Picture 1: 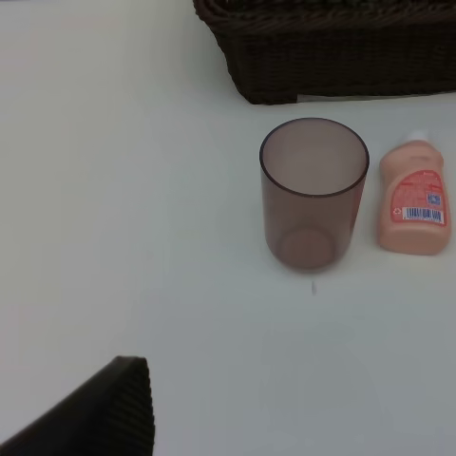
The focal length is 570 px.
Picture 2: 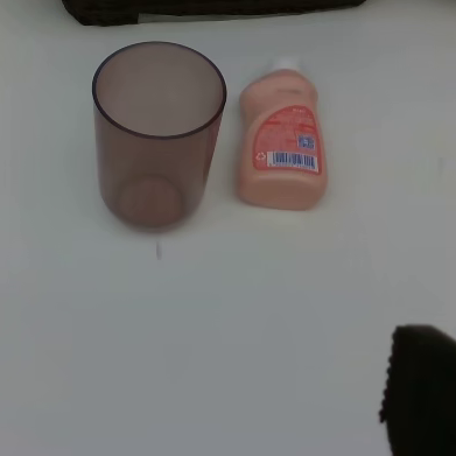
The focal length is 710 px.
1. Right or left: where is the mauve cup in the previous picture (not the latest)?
Right.
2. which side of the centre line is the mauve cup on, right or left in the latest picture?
Left.
